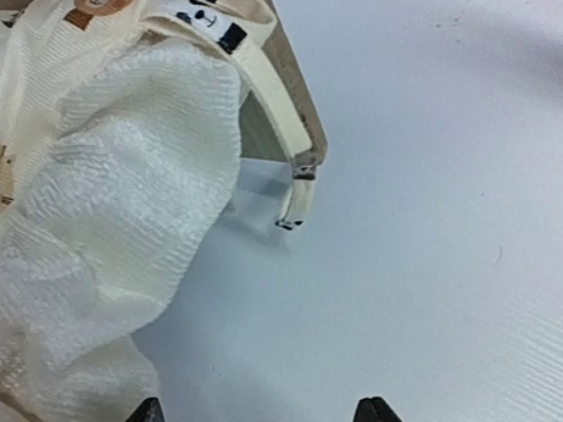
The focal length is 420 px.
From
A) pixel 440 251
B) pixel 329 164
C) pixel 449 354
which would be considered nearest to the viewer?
pixel 449 354

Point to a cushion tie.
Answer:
(279,128)

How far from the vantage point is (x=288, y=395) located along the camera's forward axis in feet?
0.765

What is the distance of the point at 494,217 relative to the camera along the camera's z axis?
263 millimetres

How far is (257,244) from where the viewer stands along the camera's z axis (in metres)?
0.298

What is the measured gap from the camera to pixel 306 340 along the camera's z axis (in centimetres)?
25.0

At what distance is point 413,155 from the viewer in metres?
0.309

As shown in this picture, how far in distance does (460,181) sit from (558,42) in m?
0.231

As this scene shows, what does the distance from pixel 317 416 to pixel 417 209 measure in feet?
0.506

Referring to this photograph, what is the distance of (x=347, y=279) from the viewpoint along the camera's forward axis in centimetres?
26.6

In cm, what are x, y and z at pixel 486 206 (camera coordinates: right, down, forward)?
(14.5, -0.3, 26.9)

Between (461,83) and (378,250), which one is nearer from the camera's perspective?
(378,250)

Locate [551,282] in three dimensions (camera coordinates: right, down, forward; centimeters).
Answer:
(17.5, 4.6, 22.7)

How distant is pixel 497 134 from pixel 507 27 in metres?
0.169

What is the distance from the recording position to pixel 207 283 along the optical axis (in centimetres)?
29.0

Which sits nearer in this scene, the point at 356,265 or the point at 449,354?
the point at 449,354

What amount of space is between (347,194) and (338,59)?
0.169 meters

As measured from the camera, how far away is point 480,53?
0.358 meters
